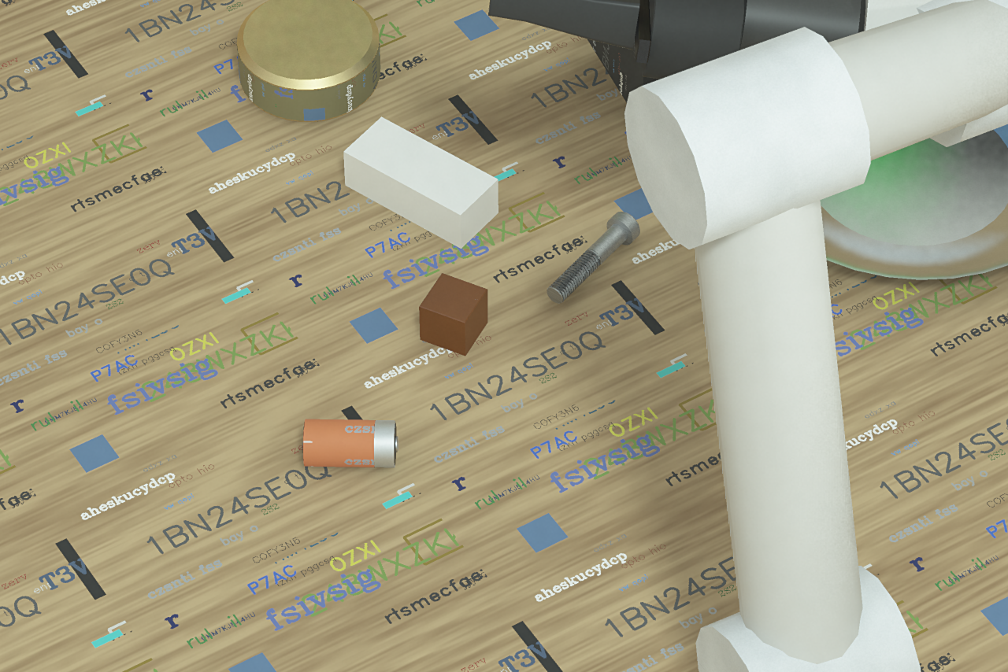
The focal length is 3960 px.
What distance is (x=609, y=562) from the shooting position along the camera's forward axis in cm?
213.1

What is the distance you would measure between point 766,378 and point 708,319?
1.45 inches

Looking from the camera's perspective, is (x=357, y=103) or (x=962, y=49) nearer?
(x=962, y=49)

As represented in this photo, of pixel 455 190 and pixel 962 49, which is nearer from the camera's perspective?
pixel 962 49

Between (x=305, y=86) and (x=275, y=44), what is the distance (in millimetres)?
38

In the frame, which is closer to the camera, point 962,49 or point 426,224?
point 962,49

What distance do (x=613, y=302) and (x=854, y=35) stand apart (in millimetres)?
459

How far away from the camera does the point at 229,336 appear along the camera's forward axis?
2.242 metres

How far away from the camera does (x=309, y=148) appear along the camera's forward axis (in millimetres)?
2342

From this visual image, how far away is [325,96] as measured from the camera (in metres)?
2.337

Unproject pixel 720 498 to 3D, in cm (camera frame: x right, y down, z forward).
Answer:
(11.8, 8.9, 216.0)

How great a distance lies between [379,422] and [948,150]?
403 mm

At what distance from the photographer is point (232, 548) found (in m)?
2.138

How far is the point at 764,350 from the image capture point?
174.7 centimetres

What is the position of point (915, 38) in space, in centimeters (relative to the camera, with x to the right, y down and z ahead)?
(19.1, -13.8, 183.5)

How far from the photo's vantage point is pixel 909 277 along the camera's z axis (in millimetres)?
2236

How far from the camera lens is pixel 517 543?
214.0 centimetres
